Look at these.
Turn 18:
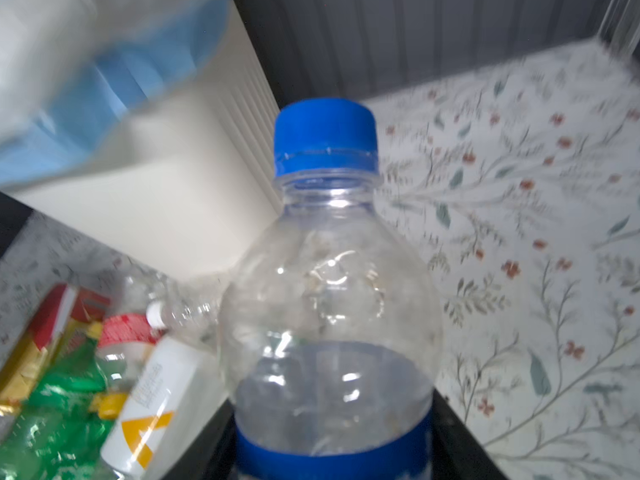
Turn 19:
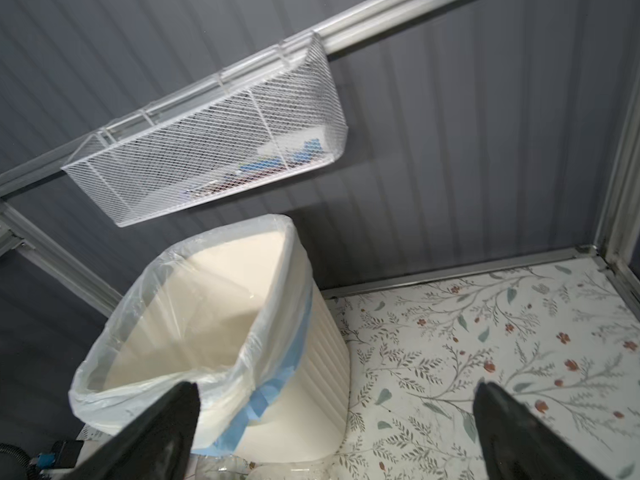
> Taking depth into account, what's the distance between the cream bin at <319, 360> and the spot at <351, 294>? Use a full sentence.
The vector from the cream bin at <319, 360> to the spot at <351, 294> has a length of 27.7 centimeters.
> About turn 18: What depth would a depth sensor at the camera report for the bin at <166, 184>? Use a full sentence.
The distance from the camera to the bin at <166, 184> is 22.7 centimeters.
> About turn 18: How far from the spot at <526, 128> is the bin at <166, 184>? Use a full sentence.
From the bin at <166, 184> to the spot at <526, 128> it is 41.4 centimeters.
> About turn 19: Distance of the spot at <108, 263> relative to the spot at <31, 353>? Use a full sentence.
The vector from the spot at <31, 353> to the spot at <108, 263> has a length of 23.2 centimeters.
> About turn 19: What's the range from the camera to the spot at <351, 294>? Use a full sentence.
The image puts the spot at <351, 294> at a depth of 64.6 centimeters.
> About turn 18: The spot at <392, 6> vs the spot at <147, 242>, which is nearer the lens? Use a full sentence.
Depth-wise, of the spot at <392, 6> and the spot at <147, 242>, the nearer is the spot at <147, 242>.
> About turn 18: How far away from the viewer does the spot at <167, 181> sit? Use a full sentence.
Relative to the camera, the spot at <167, 181> sits at a depth of 22.4 centimeters.
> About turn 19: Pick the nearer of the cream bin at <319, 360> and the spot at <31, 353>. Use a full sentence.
Between the cream bin at <319, 360> and the spot at <31, 353>, the one closer to the camera is the cream bin at <319, 360>.
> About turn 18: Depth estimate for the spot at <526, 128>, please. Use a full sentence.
From the lens, the spot at <526, 128> is about 34.6 centimeters away.
